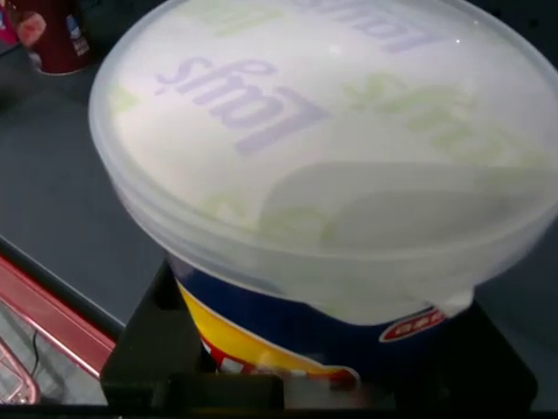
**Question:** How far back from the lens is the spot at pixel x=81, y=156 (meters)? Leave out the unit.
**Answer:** 0.326

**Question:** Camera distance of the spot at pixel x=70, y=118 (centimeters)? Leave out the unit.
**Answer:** 35.3

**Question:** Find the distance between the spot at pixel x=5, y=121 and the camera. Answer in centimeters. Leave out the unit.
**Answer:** 34.3

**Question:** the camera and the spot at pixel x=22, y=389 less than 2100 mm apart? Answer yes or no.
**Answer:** Yes.

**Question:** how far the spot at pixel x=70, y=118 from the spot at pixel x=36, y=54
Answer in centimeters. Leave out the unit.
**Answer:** 7.6

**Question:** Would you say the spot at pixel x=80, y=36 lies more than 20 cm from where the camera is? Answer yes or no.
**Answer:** Yes.

